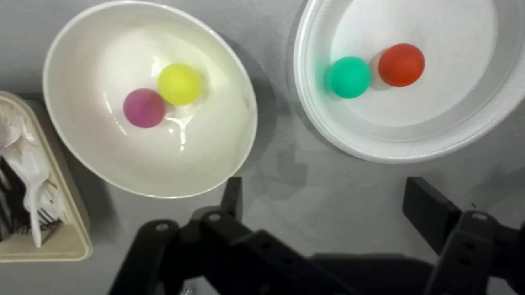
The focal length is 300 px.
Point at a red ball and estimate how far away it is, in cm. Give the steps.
Position in the image: (401, 65)
Edge pixels: (400, 44), (400, 87)
Size in pixels = 87 - 44 = 43 px
Actual size: about 3.9 cm
Distance = focal length * actual size / size in pixels = 300 * 3.9 / 43 = 27.2 cm
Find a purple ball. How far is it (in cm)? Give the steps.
Position in the image: (144, 108)
Edge pixels: (123, 108), (165, 108)
Size in pixels = 165 - 123 = 42 px
Actual size: about 4.0 cm
Distance = focal length * actual size / size in pixels = 300 * 4.0 / 42 = 28.6 cm
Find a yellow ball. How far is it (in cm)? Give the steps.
Position in the image: (179, 84)
Edge pixels: (158, 81), (203, 88)
Size in pixels = sqrt((203 - 158)^2 + (88 - 81)^2) = 46 px
Actual size: about 4.2 cm
Distance = focal length * actual size / size in pixels = 300 * 4.2 / 46 = 27.4 cm
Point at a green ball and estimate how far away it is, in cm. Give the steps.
Position in the image: (350, 78)
Edge pixels: (324, 77), (371, 77)
Size in pixels = 371 - 324 = 47 px
Actual size: about 4.5 cm
Distance = focal length * actual size / size in pixels = 300 * 4.5 / 47 = 28.7 cm
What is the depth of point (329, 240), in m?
0.424
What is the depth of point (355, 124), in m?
0.325
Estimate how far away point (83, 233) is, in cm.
37.6
